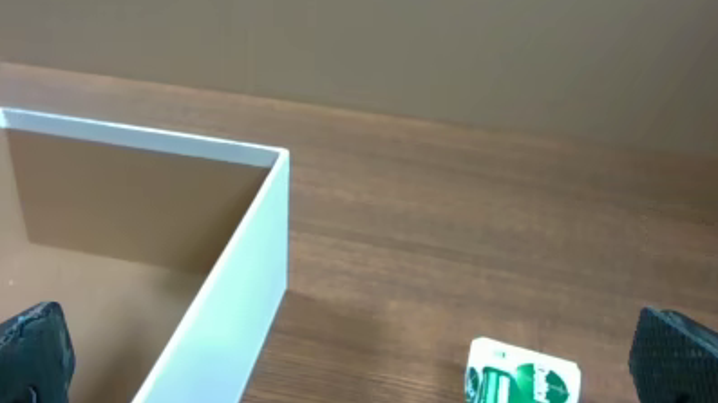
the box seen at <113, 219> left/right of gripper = Left
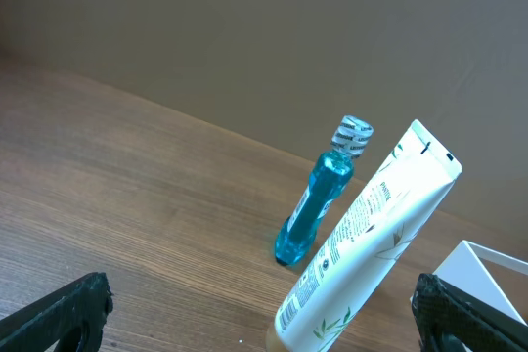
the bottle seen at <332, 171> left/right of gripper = Right
